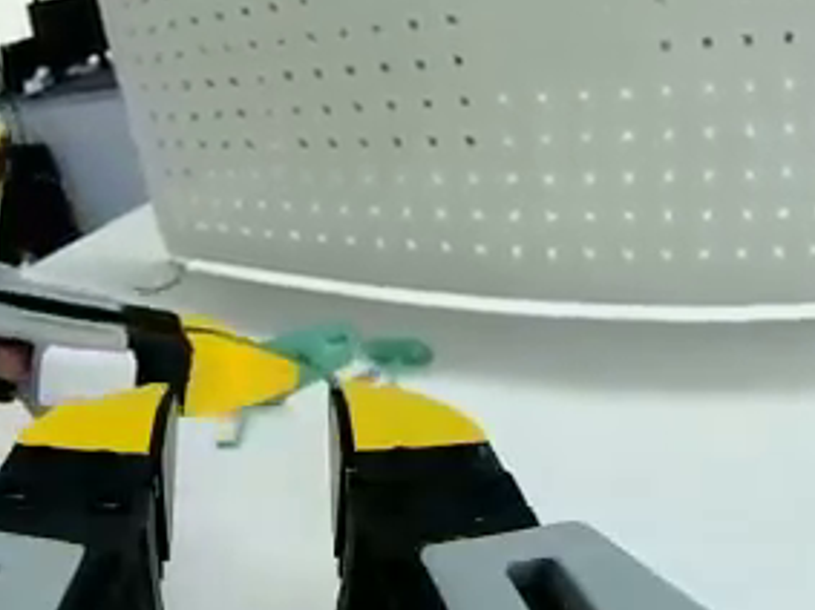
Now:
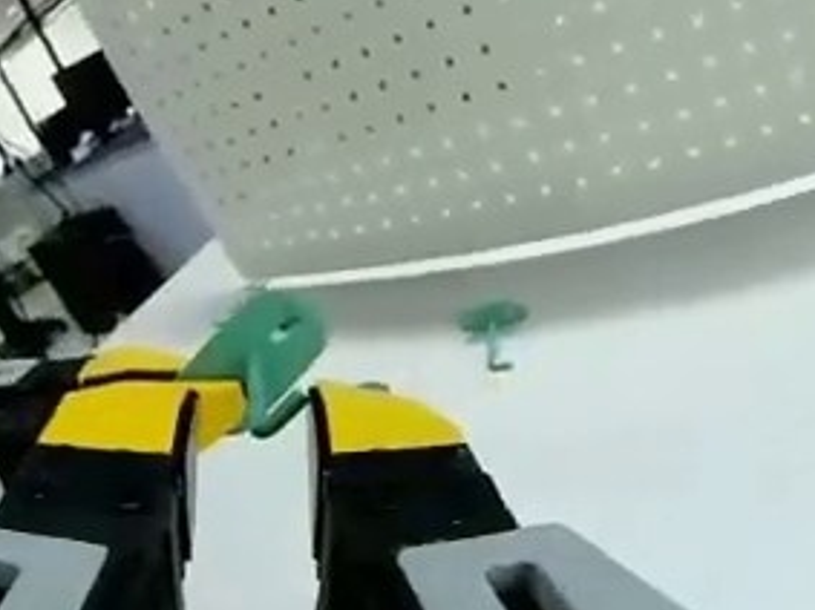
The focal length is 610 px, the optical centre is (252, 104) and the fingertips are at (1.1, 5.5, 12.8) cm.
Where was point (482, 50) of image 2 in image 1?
[461, 101]
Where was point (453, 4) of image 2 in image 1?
[447, 51]
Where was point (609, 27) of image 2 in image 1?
[584, 116]
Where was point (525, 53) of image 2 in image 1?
[500, 117]
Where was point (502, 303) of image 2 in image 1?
[411, 342]
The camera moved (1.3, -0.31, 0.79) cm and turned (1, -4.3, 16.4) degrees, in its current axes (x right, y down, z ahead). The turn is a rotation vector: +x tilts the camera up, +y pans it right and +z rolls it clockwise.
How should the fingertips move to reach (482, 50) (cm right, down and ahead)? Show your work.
In image 1: (461, 101)
Lens distortion: too large to triangulate
Depth by eye ≈ 34.7 cm
Right of the camera ≈ 13.8 cm
Down from the camera ≈ -3.3 cm
From the fingertips = (right, down, depth) - fingertips = (13.8, -3.3, 34.7) - (1.1, 5.5, 12.8) = (12.7, -8.8, 21.9) cm
Between the fingers? no
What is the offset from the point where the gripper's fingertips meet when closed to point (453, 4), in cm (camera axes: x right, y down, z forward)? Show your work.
In image 1: (447, 51)
Lens distortion: too large to triangulate
Depth by eye ≈ 34.5 cm
Right of the camera ≈ 12.0 cm
Down from the camera ≈ -6.0 cm
From the fingertips = (right, down, depth) - fingertips = (12.0, -6.0, 34.5) - (1.1, 5.5, 12.8) = (10.9, -11.5, 21.7) cm
Between the fingers? no
